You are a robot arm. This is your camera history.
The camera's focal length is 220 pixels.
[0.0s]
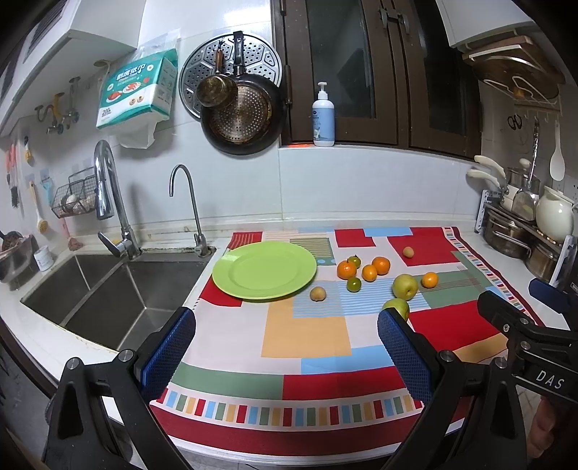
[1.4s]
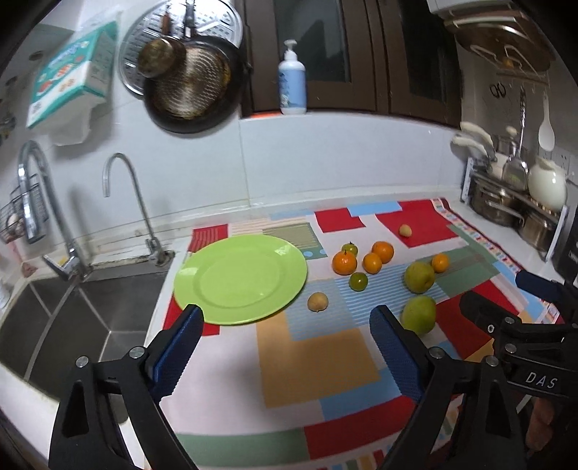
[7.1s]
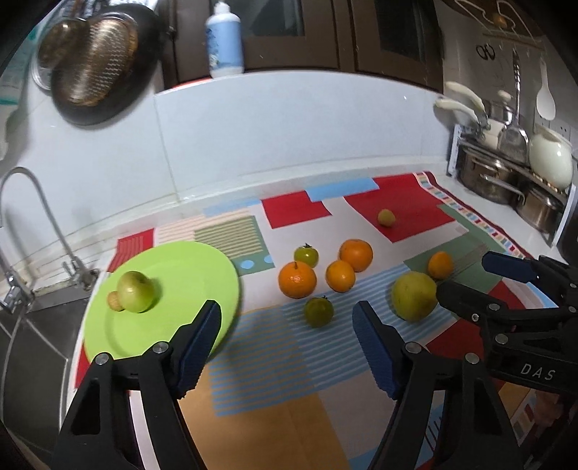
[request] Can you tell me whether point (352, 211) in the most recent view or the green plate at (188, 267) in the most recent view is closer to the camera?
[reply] green plate at (188, 267) in the most recent view
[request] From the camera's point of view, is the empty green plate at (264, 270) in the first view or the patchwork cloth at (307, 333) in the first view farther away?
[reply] empty green plate
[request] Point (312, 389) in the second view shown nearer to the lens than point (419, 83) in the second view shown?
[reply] yes
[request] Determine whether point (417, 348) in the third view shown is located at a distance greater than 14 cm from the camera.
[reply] no
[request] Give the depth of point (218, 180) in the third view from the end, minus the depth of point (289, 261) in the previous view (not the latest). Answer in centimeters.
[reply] 23.2
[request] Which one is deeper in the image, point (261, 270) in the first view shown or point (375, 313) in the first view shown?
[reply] point (261, 270) in the first view shown
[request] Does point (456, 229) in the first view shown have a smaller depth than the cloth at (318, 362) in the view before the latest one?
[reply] no
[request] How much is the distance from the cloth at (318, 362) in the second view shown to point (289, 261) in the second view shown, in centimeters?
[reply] 18.4
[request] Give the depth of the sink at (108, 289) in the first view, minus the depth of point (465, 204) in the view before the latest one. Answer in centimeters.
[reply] -8.8
